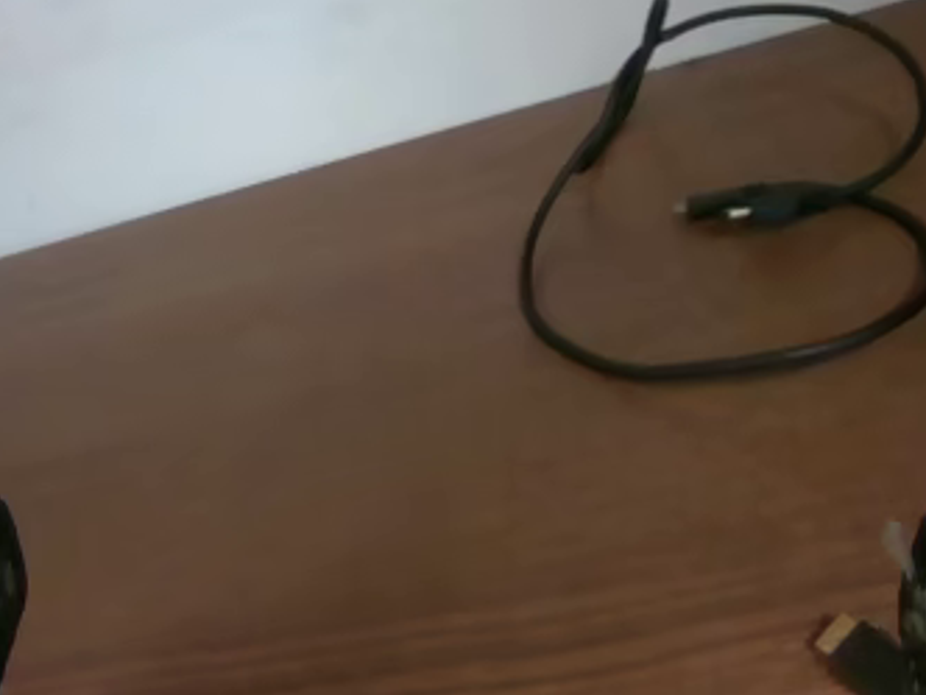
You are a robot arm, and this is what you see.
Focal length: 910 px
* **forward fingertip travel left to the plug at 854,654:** 101 mm
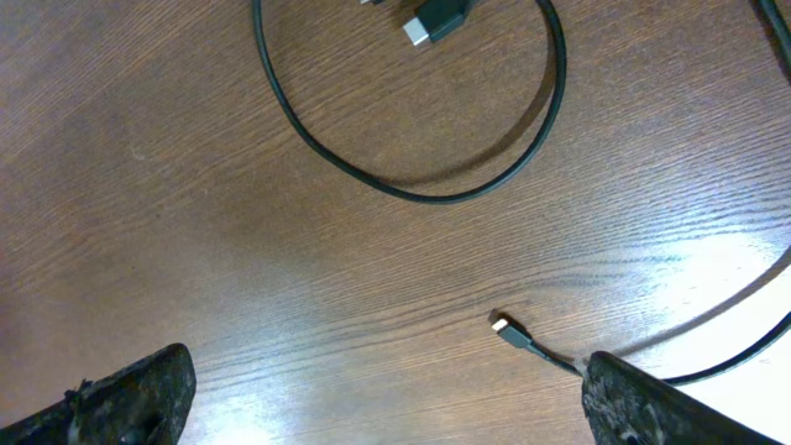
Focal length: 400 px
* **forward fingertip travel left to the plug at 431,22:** 176 mm
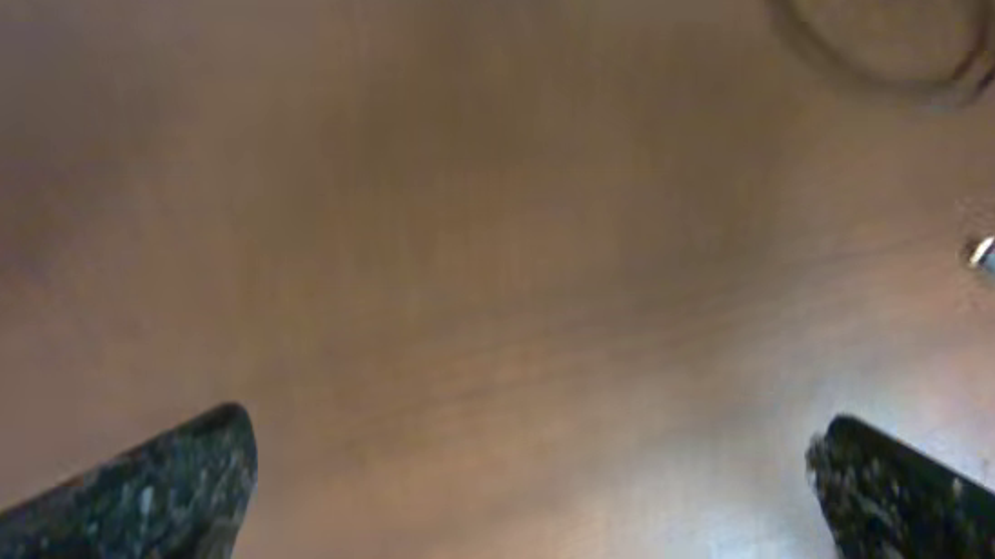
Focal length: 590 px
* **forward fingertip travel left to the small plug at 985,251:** 267 mm
